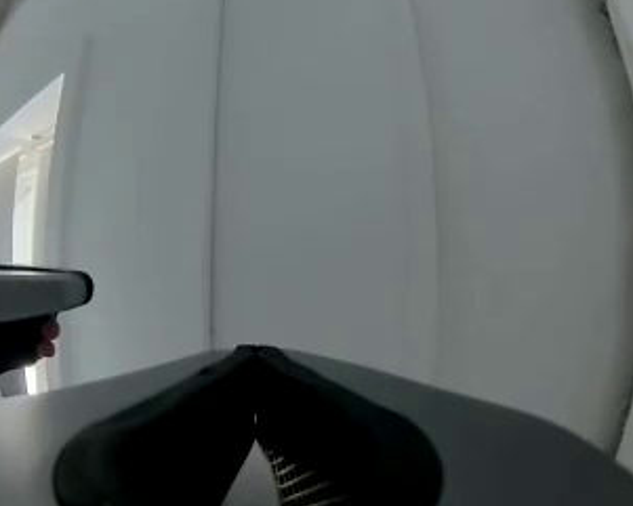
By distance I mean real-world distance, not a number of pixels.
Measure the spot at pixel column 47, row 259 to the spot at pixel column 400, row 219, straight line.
80.8 centimeters.

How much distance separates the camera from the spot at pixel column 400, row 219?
35.2 centimeters.

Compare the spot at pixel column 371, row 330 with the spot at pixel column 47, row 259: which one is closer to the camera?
The spot at pixel column 371, row 330.

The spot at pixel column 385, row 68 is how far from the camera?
34.1 centimeters.

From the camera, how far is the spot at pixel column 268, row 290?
42.0 centimeters.

